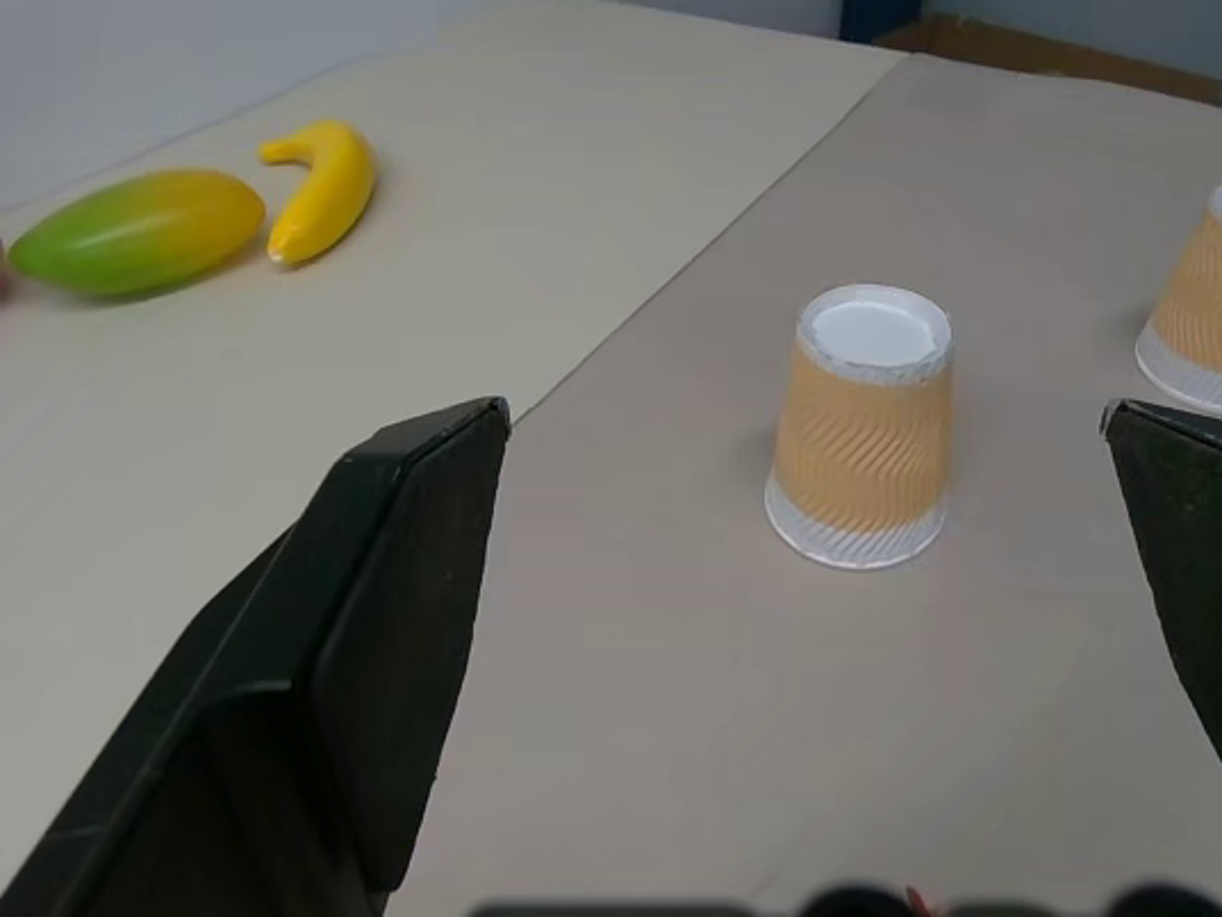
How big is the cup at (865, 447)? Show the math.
Physical size ≈ 10.0 cm
Endpoints: (843, 567), (896, 290)
Size in the image = √((896 - 843)² + (567 - 290)²) = 282 px
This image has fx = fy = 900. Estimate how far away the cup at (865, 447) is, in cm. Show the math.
Distance from the camera = focal length · physical size / size in the image = 900 · 10.0 / 282 = 31.9 cm
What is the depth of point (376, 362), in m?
0.42
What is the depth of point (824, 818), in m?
0.25
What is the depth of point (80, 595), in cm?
31.6
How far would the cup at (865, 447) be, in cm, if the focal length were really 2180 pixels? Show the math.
Distance from the camera = focal length · physical size / size in the image = 2180 · 10.0 / 282 = 77.3 cm
